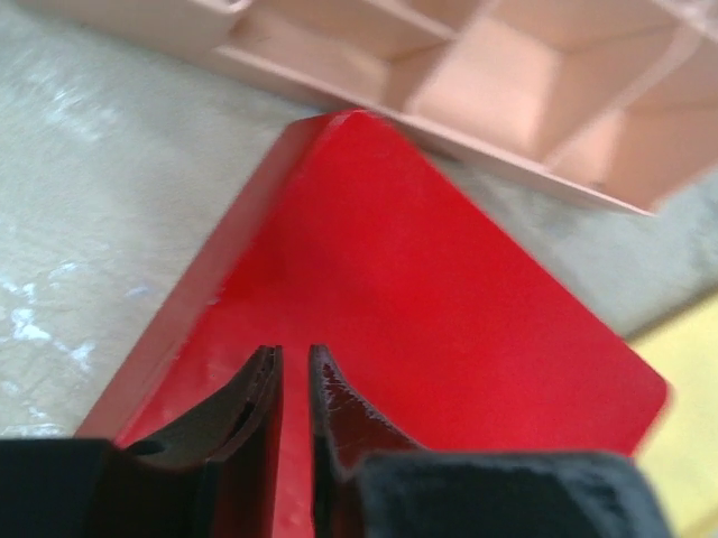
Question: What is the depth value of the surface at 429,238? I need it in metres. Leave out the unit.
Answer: 0.188

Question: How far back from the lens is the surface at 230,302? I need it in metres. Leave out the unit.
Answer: 0.162

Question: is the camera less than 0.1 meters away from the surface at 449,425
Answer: no

